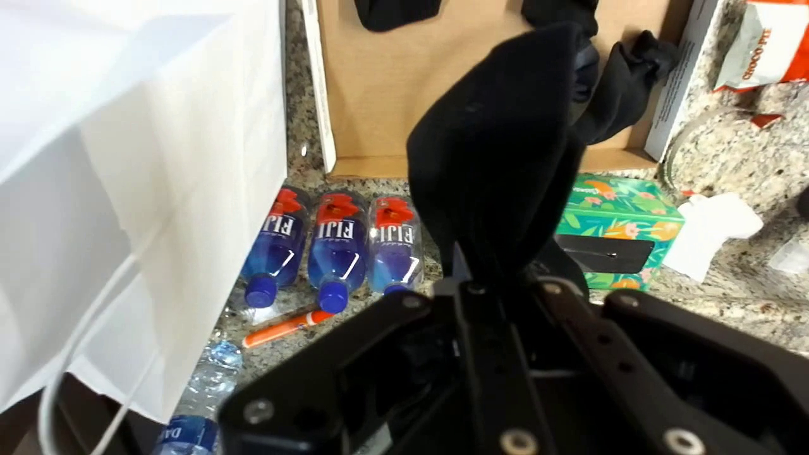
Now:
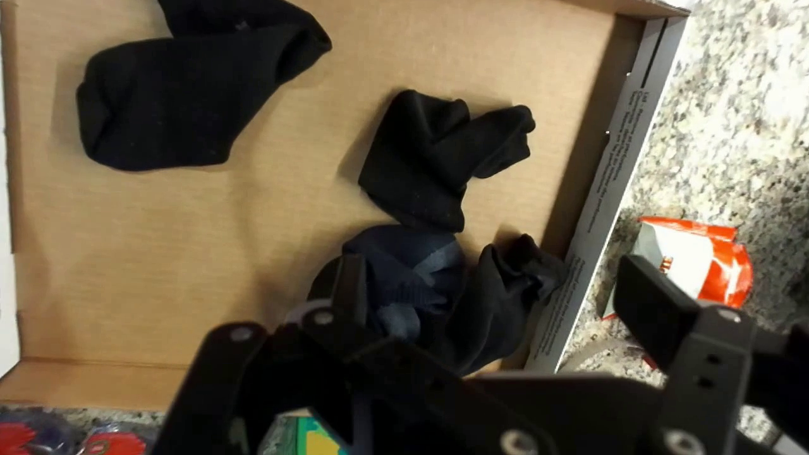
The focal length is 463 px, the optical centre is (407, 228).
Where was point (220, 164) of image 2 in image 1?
[431, 18]
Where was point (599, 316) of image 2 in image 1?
[711, 89]
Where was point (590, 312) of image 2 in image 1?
[703, 87]
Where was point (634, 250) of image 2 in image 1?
[741, 29]
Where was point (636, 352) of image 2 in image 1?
[745, 116]
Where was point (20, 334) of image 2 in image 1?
[334, 143]
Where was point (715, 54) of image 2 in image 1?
out of view
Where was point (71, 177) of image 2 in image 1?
[350, 43]
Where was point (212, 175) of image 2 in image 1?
[426, 26]
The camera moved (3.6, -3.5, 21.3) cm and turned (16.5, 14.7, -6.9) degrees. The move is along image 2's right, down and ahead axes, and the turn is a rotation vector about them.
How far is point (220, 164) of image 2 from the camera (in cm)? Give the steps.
In image 1: (431, 18)
Lens distortion: small
Without the rotation = (431, 18) rotated by (-16.5, -14.7, 6.9) degrees = (329, 159)
Shift in x = 329 - 220 = 109 px
Pixels from centre = 329 - 407 = -78 px
Depth = (focal length · move right - pixels from centre · move ahead) / shift = (463 · 3.6 - (-78) · 21.3) / 109 = (1666.8 - (-1661.4)) / 109 = 3328.2 / 109 = 30.5 cm
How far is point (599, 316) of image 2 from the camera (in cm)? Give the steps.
In image 1: (711, 89)
Lens distortion: small
Without the rotation = (711, 89) rotated by (-16.5, -14.7, 6.9) degrees = (561, 260)
Shift in y = 260 - 316 = -56 px
Pixels from centre = 260 - 228 = 32 px
Depth = (focal length · move down - pixels from centre · move ahead) / shift = (463 · (-3.5) - 32 · 21.3) / (-56) = (-1620.5 - 681.6) / (-56) = -2302.1 / (-56) = 41.1 cm
